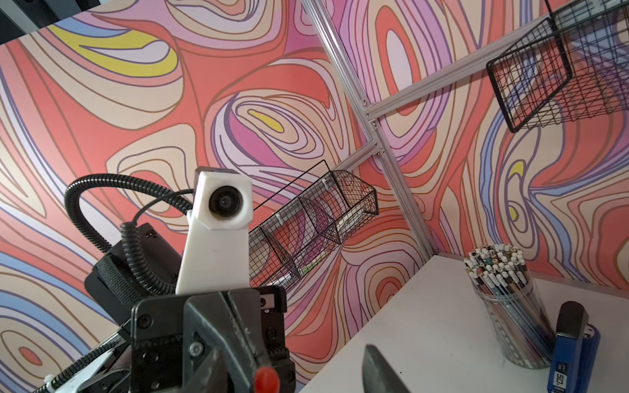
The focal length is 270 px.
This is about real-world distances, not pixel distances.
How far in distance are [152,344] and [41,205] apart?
1.822 feet

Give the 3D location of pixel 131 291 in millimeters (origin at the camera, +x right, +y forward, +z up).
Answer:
(-151, 205, -73)

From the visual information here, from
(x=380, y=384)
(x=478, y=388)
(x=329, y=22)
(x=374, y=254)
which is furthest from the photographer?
(x=374, y=254)

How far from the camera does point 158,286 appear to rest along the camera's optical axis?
0.638 feet

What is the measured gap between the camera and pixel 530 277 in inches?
17.37

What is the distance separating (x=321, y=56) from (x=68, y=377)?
2.516 ft

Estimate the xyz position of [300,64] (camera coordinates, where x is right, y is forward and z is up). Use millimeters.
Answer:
(-40, 714, 322)

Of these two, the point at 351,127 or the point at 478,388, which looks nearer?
the point at 478,388

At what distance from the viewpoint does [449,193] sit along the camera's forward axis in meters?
0.74

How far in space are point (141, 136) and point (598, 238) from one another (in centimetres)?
91.7

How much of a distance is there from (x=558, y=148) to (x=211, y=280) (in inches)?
24.13

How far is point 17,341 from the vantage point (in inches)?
18.31

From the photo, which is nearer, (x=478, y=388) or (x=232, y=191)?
(x=232, y=191)

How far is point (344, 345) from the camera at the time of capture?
0.77 metres

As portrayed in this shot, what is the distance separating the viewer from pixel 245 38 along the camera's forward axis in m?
0.66

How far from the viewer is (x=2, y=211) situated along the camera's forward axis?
0.46 m

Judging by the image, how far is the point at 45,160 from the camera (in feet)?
1.59

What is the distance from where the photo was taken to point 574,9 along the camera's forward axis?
1.194 ft

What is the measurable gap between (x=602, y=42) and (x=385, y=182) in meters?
0.49

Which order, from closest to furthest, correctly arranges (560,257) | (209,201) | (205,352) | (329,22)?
(205,352) < (209,201) < (560,257) < (329,22)

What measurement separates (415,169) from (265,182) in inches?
16.85

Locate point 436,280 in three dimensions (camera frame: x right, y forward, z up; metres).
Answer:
(0.336, 0.756, -0.221)

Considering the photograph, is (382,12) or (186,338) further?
(382,12)
